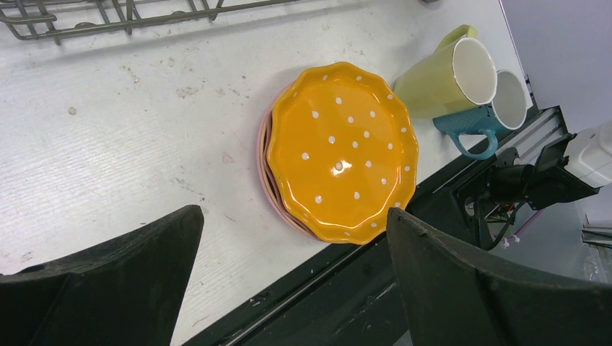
Input: Which is nearer the gripper: the orange scalloped dotted plate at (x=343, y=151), or the pale-yellow mug at (x=449, y=84)?
Output: The orange scalloped dotted plate is closer.
Input: Robot, how far are your fingertips from the blue-handled mug at (x=498, y=117)?
Output: About 40.0 cm from the blue-handled mug at (x=498, y=117).
